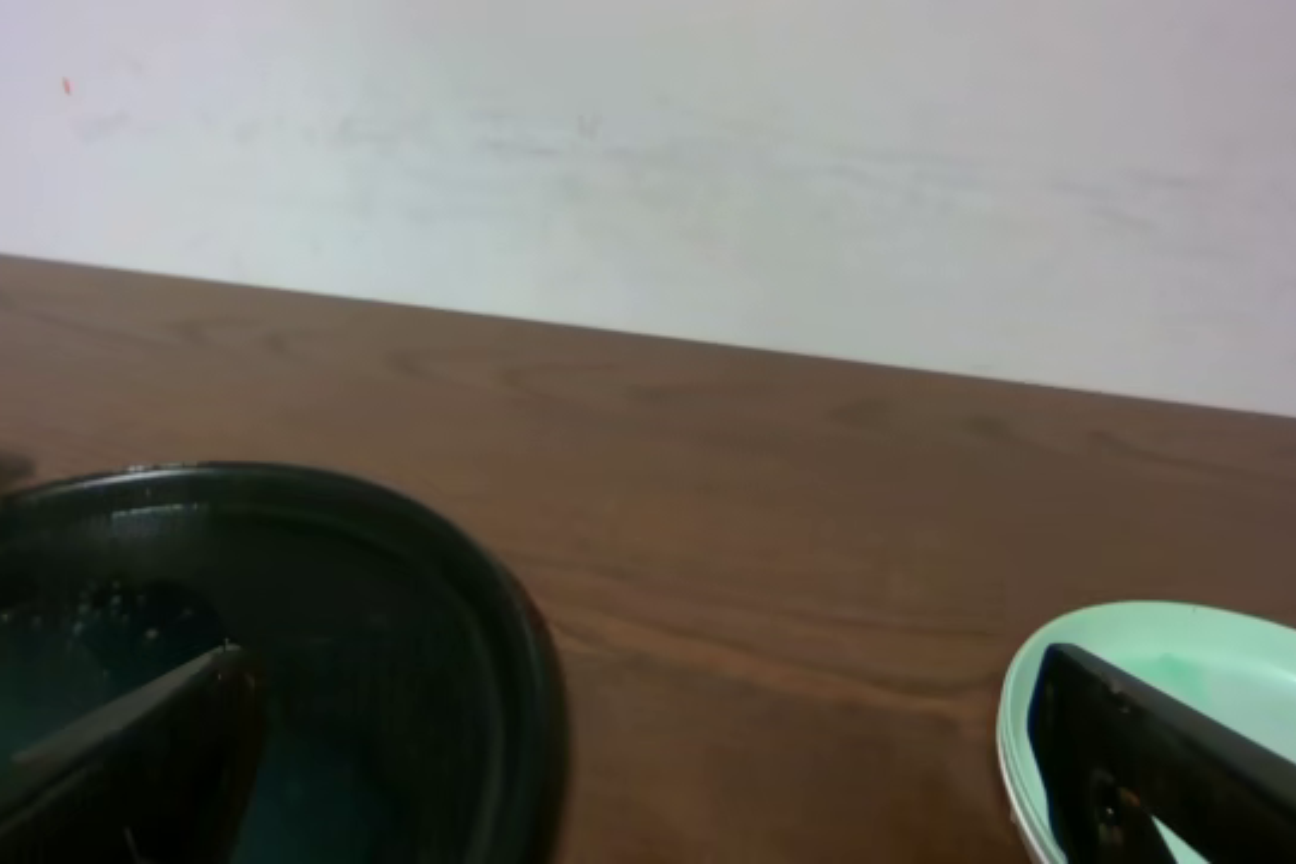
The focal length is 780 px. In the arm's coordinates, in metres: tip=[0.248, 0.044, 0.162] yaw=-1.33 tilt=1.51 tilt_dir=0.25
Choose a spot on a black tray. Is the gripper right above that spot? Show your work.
Black tray: at (78, 584)
Going straight down, the gripper lands: below the picture
Error right in the picture ≈ -0.259 m
Error up in the picture ≈ 0.210 m
Picture right, in the arm's axes = (cos(yaw), sin(yaw)) = (cos(-1.33), sin(-1.33)) = (0.238, -0.971)
Picture up, in the arm's axes = (-sin(yaw), cos(yaw)) = (0.971, 0.238)
Move = error right * picture right + error up * picture up = -0.259 * (0.238, -0.971) + 0.210 * (0.971, 0.238) = (0.142, 0.301) m
New position = tip + move = (0.248, 0.044) + (0.142, 0.301) = (0.390, 0.345) m
Distance to move = sqrt(0.142^2 + 0.301^2) = 0.333 m
Lined up (within 0.02 m)? 0.333 >= 0.02, so no
